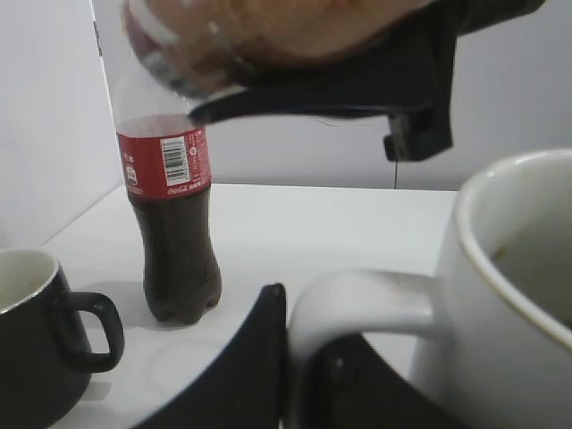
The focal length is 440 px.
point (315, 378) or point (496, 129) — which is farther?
point (496, 129)

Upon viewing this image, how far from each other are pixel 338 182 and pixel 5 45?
1.377 ft

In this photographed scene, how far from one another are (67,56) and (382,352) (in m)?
0.47

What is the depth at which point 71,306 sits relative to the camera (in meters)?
0.26

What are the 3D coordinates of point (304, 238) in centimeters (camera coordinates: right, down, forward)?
(1.9, 4.3, 47.7)

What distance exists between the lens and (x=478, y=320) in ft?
0.23

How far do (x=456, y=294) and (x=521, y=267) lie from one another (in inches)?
2.12

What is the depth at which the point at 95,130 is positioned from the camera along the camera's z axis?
1.878 feet

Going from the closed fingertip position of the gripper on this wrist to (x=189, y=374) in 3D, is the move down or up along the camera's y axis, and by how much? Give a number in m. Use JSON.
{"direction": "down", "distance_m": 0.085}

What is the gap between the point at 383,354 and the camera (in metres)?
0.32

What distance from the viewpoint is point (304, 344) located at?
0.270ft

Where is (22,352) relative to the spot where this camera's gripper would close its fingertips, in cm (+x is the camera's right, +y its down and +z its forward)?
(-14.8, 5.0, 12.5)

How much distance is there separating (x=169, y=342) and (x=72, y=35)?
39.2cm

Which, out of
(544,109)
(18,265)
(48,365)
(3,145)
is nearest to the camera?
(48,365)

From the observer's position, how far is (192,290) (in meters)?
0.34

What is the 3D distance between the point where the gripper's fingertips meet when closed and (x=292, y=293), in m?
0.27

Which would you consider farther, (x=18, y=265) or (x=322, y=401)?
(x=18, y=265)

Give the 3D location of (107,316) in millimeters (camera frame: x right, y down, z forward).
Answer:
(-106, 70, 263)

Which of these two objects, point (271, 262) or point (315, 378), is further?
point (271, 262)

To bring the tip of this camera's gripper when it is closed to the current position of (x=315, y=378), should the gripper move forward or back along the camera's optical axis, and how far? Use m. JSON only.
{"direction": "back", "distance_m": 0.036}

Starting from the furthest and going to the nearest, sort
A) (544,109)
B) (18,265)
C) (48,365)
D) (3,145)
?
(544,109) → (3,145) → (18,265) → (48,365)

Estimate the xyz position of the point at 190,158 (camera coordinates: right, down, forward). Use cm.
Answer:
(-6.6, -2.8, 30.4)

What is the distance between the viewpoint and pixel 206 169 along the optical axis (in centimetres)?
32.4

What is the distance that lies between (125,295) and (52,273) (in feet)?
0.40

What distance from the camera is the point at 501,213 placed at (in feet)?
0.34

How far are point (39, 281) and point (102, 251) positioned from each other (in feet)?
0.59

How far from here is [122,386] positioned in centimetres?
29.5
